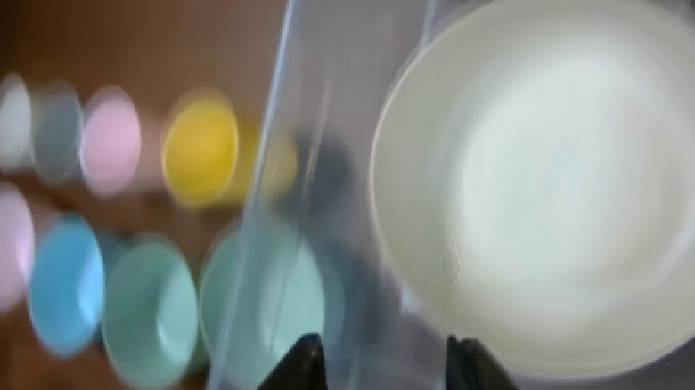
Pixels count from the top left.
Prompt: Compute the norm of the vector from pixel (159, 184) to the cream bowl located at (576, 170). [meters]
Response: Around 0.392 meters.

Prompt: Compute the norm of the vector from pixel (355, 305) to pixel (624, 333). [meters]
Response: Around 0.200 meters.

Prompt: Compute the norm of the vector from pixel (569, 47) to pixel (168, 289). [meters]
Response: Around 0.407 meters.

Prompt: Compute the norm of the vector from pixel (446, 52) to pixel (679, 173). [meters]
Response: Around 0.145 meters.

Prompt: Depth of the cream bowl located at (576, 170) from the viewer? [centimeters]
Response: 33.0 centimeters, roughly.

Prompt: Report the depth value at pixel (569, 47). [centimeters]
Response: Somewhere near 31.1 centimeters.

